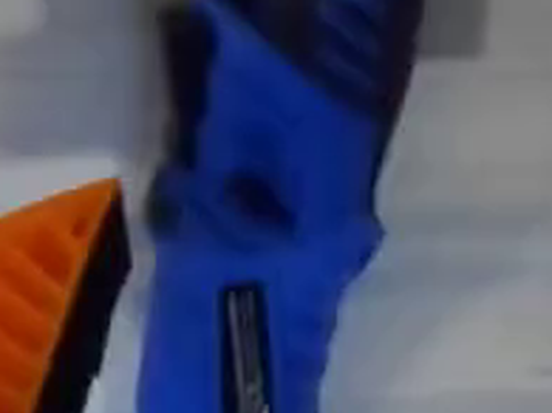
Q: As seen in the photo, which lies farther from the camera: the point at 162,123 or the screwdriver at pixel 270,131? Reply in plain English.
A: Of the two, the point at 162,123 and the screwdriver at pixel 270,131, the farther is the point at 162,123.
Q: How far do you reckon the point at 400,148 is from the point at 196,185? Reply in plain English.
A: The segment joining the point at 400,148 and the point at 196,185 has a length of 2.6 inches.
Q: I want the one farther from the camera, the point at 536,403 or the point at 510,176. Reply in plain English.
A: Comparing the point at 536,403 with the point at 510,176, the object at greater depth is the point at 536,403.
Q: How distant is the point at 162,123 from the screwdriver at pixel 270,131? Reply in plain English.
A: The point at 162,123 lies at a distance from the screwdriver at pixel 270,131 of about 1.9 inches.
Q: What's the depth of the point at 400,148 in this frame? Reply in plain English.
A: Relative to the camera, the point at 400,148 sits at a depth of 10.5 inches.
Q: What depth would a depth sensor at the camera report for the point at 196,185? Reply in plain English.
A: The distance between the lens and the point at 196,185 is 8.8 inches.
